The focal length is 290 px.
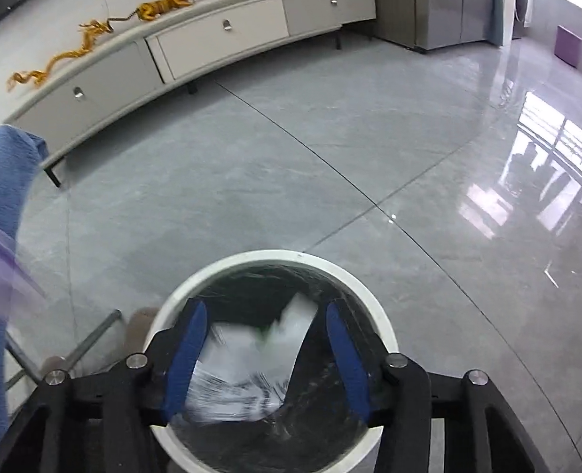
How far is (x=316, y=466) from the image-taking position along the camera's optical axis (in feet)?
0.653

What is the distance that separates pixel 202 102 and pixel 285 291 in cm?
104.7

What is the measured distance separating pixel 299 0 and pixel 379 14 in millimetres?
535

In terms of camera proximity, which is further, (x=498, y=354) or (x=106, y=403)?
(x=498, y=354)

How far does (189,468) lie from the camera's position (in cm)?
18.2

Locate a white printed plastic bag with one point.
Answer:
(252, 361)

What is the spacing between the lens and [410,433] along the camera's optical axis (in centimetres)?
5.2

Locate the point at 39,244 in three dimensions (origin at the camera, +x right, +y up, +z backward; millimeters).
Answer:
(-903, -32, -752)

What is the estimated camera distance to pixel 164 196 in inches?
30.89

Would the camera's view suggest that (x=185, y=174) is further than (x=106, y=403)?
Yes

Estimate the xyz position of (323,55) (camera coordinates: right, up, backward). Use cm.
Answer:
(18.1, 89.7, -123.4)

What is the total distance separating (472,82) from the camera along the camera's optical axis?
102.2 cm

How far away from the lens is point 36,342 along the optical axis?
1.752 ft

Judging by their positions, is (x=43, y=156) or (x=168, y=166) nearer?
(x=43, y=156)

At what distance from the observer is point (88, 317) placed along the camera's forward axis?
22.72 inches

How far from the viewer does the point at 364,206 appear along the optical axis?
0.680m

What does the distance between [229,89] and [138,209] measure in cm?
69.4

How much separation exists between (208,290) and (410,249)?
0.457 m
